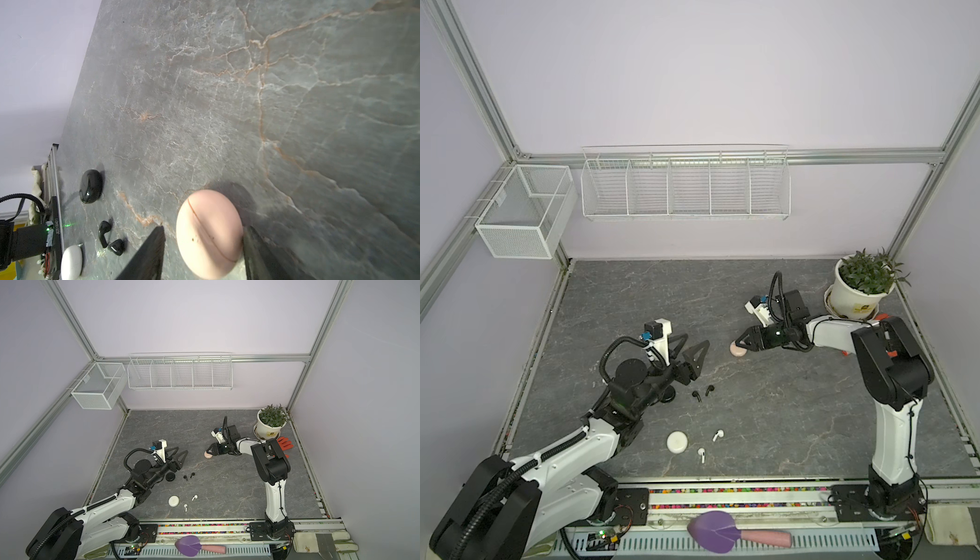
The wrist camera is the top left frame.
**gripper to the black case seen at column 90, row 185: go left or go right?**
left

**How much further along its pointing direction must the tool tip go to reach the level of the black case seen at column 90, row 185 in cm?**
approximately 13.4 centimeters

